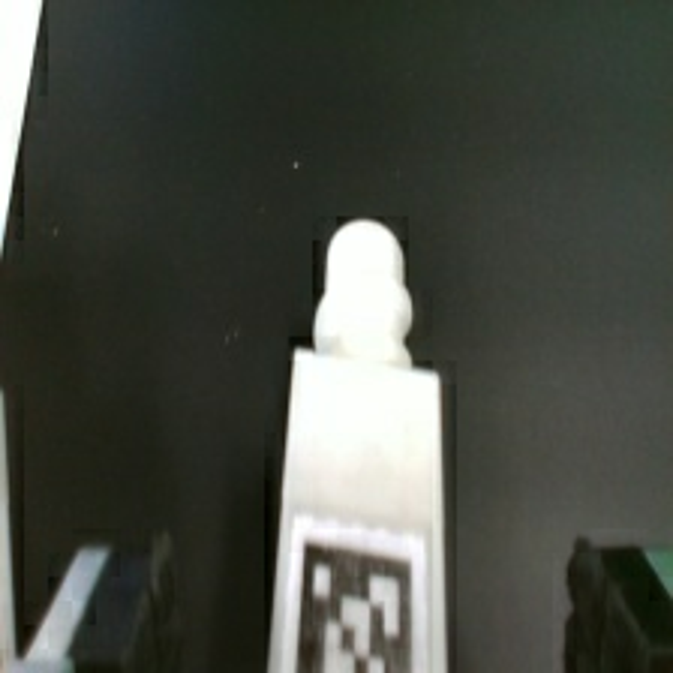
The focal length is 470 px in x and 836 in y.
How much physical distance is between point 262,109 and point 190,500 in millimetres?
77

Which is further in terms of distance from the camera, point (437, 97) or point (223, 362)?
point (437, 97)

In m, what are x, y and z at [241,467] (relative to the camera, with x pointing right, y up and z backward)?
(-0.025, -0.019, -0.119)

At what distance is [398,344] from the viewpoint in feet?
0.342

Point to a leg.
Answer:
(368, 452)

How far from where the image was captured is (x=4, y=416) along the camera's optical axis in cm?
11.8

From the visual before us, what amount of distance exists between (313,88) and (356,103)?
1.5 cm

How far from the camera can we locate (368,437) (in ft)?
0.291

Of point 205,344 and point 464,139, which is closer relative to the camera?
point 205,344

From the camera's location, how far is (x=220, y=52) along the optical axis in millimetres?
164

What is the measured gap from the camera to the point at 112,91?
15.5 centimetres

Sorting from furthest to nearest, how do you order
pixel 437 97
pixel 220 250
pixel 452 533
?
pixel 437 97 → pixel 220 250 → pixel 452 533

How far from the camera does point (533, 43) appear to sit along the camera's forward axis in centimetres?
17.4

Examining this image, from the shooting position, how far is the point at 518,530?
0.387 feet

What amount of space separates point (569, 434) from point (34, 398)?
139mm

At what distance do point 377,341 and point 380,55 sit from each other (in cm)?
8.8

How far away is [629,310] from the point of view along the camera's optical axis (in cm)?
14.0

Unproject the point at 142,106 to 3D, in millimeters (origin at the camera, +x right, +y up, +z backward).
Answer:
(-64, 41, -154)
